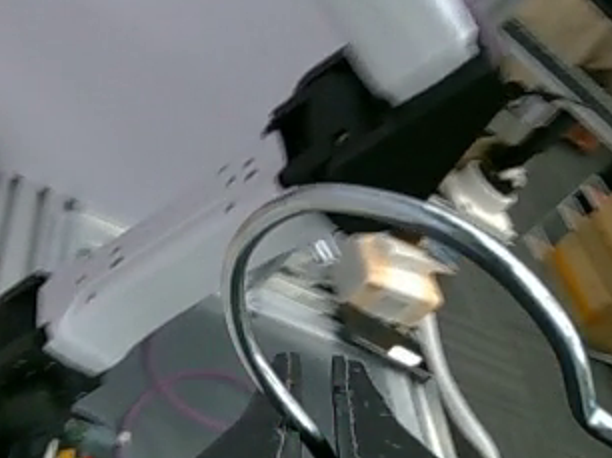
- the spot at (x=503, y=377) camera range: 296 cm
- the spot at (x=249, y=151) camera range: 49 cm
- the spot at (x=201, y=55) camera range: 76 cm
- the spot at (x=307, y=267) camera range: 104 cm
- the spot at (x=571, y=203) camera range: 420 cm
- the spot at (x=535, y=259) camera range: 412 cm
